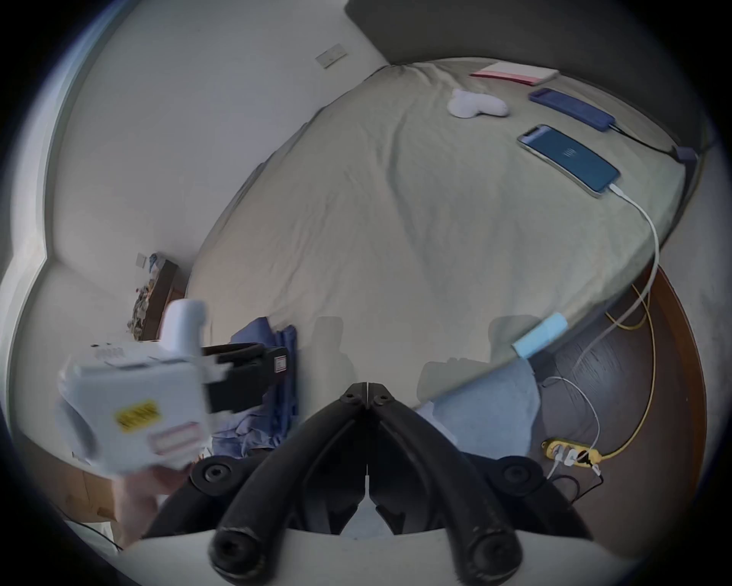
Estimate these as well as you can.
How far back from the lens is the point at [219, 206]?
130.1 centimeters
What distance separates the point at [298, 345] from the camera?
30.3 centimeters
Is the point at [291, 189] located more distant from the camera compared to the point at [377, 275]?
yes
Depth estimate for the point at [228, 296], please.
55.6 centimeters
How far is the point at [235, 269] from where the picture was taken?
59.9 centimeters
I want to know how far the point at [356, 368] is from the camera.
23.4 centimeters
